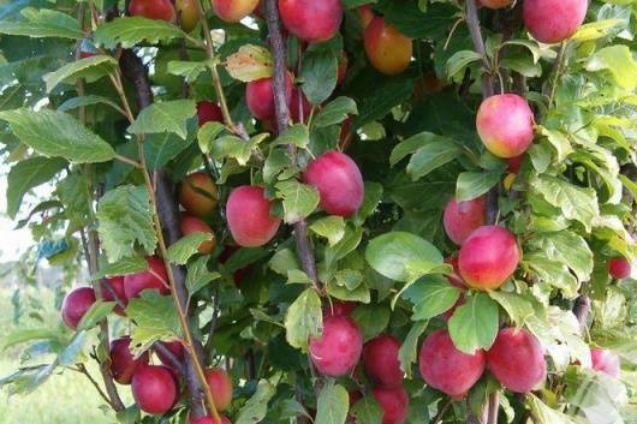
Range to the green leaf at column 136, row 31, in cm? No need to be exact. 85
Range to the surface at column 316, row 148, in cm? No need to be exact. 90
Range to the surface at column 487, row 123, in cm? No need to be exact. 80
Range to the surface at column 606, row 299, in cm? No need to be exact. 96
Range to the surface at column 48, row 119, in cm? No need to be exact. 88
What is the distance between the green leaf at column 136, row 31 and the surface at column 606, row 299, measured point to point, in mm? 388
